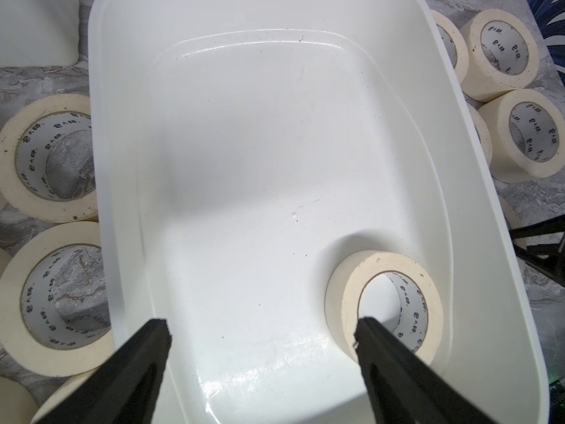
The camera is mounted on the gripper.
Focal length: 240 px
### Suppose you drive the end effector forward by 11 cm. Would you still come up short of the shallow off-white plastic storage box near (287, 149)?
Yes.

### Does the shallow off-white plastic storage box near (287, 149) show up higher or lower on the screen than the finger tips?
In the shot, the shallow off-white plastic storage box near (287, 149) appears higher than the finger tips.

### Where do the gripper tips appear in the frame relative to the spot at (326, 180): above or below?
In the frame, the gripper tips are below the spot at (326, 180).

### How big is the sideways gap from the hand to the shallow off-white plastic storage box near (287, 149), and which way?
Probably 1.2 in to the right.

